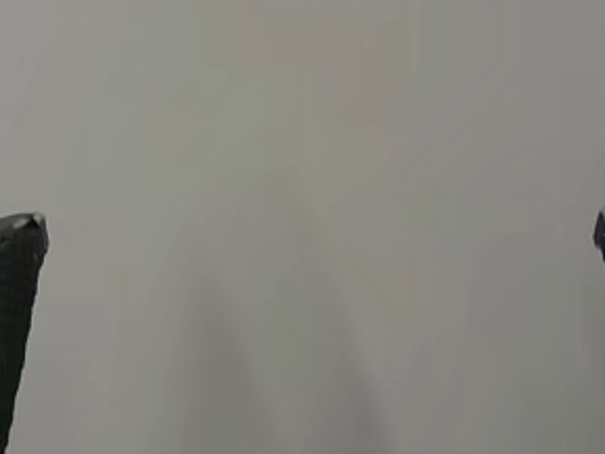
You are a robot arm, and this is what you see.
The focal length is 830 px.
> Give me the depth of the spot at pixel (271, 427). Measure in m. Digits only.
0.155
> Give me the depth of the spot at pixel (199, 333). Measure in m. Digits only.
0.161
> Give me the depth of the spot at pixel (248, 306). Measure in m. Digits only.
0.163
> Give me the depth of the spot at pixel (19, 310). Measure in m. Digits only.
0.093
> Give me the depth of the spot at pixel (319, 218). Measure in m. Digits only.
0.170
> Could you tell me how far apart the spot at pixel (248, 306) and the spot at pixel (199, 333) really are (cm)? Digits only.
1.1
